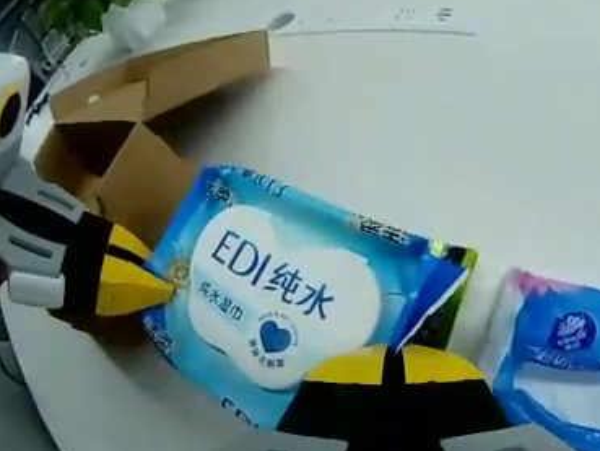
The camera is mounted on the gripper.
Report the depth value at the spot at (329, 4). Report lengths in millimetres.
370 millimetres.

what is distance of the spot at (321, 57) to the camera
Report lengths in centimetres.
31.6 centimetres.

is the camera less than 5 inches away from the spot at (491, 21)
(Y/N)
N.

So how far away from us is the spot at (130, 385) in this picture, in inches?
9.7 inches.

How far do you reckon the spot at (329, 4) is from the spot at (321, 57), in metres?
0.124 metres.

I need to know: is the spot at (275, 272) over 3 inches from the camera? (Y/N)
Y.

